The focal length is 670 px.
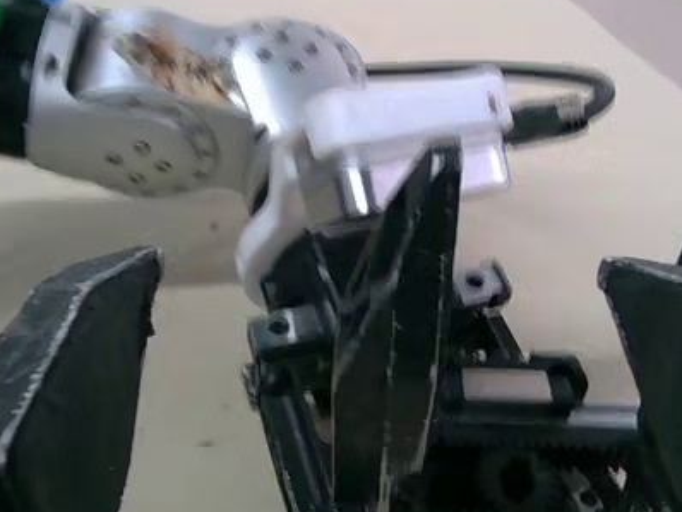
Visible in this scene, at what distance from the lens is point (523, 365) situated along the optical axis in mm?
147

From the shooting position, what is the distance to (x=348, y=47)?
234 millimetres

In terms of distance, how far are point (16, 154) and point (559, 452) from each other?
18.6 centimetres

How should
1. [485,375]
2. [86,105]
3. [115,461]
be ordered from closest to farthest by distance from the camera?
[115,461], [485,375], [86,105]

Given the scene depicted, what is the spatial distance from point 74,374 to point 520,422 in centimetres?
9.4

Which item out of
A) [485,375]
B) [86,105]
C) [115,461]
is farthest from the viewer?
[86,105]

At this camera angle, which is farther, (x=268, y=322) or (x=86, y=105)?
(x=86, y=105)

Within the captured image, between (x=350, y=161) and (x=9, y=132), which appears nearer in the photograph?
(x=350, y=161)

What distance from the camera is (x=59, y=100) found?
204mm

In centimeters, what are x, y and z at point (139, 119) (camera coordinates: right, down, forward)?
(-6.3, -4.3, 20.9)

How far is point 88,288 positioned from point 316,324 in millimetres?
80

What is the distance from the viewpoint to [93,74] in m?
0.21

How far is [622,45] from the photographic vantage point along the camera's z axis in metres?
0.44

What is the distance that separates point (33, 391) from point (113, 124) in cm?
16.2

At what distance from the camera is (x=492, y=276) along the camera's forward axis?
0.17 meters

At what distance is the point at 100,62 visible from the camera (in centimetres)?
20.8

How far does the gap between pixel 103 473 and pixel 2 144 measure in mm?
169

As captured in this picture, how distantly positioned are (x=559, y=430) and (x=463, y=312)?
1.50 inches

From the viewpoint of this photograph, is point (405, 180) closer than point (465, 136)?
Yes

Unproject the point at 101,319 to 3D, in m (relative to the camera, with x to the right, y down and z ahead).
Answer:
(-0.028, 0.007, 0.079)

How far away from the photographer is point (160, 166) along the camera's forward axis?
0.742 ft

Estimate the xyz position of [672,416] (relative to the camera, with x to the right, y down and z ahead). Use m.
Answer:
(0.043, 0.021, 0.088)

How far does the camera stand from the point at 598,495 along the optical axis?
0.14 meters
